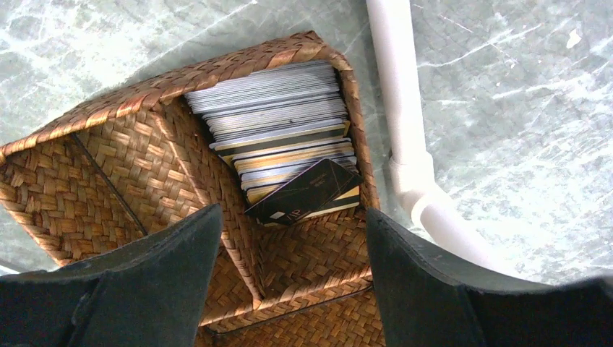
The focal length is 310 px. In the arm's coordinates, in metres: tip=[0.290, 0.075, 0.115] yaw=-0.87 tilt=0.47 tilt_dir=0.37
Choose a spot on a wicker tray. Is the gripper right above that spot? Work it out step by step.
Wicker tray: pixel (108, 144)
Going straight down, the gripper lands at: (279, 155)
Gap right in the image ≈ -0.124 m
Gap up in the image ≈ 0.001 m
Image right, in the arm's axes = (cos(yaw), sin(yaw)) = (cos(-0.87), sin(-0.87)) = (0.645, -0.764)
Image up, in the arm's axes = (-sin(yaw), cos(yaw)) = (0.764, 0.645)
Move = gap right × image right + gap up × image up = -0.124 × (0.645, -0.764) + 0.001 × (0.764, 0.645) = (-0.079, 0.095) m
New position = tip + move = (0.290, 0.075) + (-0.079, 0.095) = (0.211, 0.170) m
Length of the move = √((-0.079)² + 0.095²) = 0.124 m
Lined up (within 0.02 m)? 0.124 ≥ 0.02, so no
